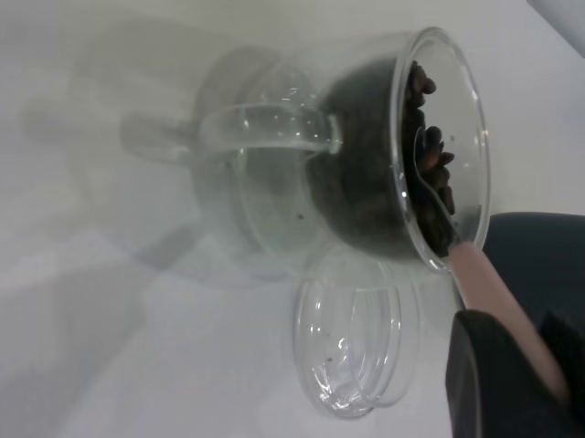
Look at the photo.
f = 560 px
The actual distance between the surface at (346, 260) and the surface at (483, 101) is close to 254 mm.
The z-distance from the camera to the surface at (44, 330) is 166 mm.
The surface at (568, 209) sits 685 mm from the camera.
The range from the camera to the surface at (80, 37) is 181 mm.
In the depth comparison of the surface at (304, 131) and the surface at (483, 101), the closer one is the surface at (304, 131).
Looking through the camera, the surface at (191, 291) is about 212 mm away.
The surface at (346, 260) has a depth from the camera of 294 mm.
